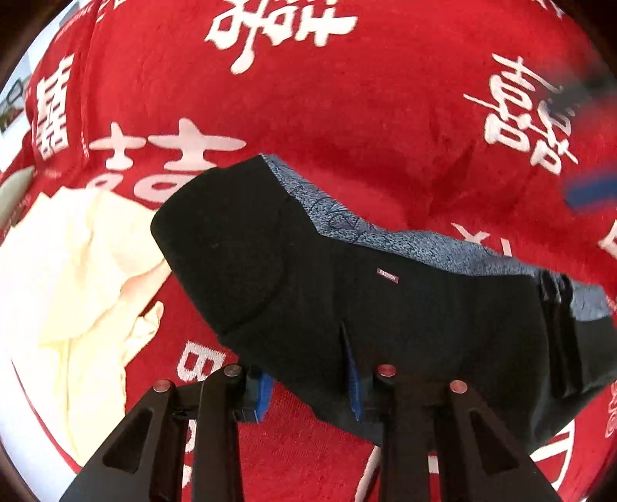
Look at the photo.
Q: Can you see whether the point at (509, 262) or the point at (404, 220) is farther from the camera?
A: point at (404, 220)
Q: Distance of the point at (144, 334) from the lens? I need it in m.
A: 0.154
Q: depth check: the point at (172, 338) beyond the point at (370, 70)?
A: no
